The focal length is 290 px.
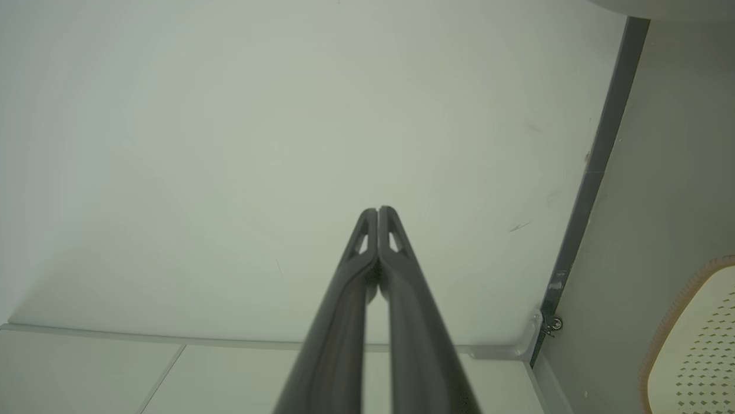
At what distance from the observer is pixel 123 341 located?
1014 mm

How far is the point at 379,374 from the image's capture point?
2.850 feet

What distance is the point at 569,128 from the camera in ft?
2.29

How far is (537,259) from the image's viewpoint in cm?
86.7

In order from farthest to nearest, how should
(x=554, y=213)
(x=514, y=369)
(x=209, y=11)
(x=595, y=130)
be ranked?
(x=514, y=369) → (x=554, y=213) → (x=595, y=130) → (x=209, y=11)

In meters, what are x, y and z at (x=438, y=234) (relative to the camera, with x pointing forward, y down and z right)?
(0.843, 0.078, 0.205)

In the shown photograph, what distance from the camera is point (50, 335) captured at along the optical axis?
101.8 centimetres

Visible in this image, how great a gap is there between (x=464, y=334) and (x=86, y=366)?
132.9 cm

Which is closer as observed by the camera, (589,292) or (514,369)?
(589,292)

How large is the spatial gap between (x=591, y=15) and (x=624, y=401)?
33.95 inches

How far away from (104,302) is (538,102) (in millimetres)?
1501

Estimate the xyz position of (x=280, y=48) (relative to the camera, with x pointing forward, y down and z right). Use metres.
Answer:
(0.640, -0.337, -0.184)

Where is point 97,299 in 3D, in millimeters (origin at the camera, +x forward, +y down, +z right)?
(993, 333, -979)

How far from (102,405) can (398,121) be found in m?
1.20

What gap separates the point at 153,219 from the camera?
0.83 metres

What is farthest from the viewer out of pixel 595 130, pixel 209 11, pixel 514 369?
pixel 514 369

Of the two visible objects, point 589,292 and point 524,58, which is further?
point 589,292

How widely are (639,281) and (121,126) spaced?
1270 mm

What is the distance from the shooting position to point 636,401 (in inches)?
23.37

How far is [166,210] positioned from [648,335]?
1.23m

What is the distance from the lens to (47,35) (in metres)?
0.62

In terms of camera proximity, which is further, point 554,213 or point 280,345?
point 280,345

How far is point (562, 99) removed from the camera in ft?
2.20
